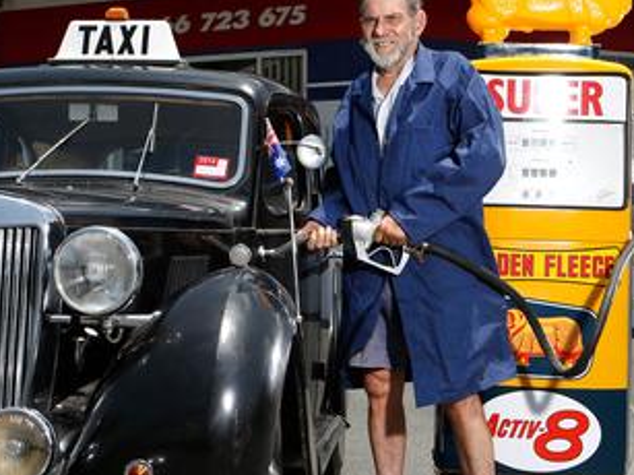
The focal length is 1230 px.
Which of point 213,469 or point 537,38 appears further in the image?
point 537,38

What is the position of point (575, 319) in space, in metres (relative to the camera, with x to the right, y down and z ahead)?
(0.98, 0.31, 4.82)

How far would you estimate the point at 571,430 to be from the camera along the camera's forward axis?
15.9 ft

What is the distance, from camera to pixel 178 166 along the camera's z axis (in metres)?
4.63

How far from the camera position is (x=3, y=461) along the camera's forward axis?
3.14 metres

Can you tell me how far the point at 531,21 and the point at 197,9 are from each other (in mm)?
10372

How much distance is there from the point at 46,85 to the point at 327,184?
1.19 m

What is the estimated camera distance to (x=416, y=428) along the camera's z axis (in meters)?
7.97

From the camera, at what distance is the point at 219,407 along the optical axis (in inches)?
127

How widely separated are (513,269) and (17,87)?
207 centimetres

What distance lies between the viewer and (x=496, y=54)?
521 cm

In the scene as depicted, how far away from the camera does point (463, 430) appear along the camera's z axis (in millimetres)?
4259

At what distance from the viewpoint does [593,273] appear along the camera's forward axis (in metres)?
4.84

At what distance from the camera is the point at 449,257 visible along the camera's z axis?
13.5 feet

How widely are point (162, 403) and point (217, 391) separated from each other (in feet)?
0.49

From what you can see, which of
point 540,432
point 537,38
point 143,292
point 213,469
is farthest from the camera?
point 537,38

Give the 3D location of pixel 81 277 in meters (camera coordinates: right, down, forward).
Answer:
(-0.67, 0.12, 3.48)

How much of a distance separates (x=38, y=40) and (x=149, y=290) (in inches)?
491

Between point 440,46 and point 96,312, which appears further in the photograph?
point 440,46

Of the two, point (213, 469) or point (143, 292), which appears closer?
point (213, 469)

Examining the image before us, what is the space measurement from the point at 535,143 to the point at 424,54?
774 mm

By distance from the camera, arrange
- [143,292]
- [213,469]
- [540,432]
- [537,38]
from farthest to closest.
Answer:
1. [537,38]
2. [540,432]
3. [143,292]
4. [213,469]

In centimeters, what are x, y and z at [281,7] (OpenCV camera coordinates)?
(-42, -280, 1491)
